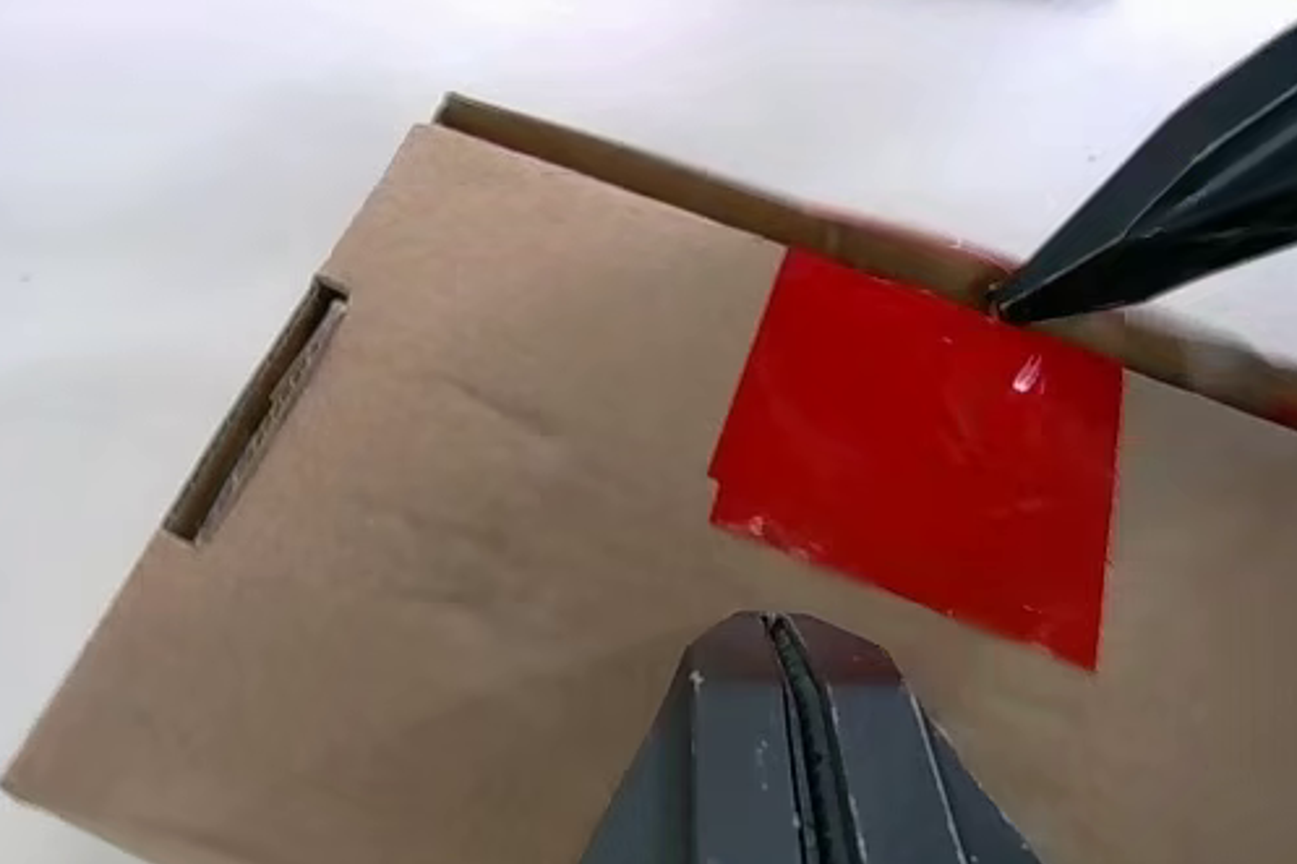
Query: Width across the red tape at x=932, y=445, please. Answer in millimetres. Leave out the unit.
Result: 44
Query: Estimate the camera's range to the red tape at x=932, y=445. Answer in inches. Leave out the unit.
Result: 4.5
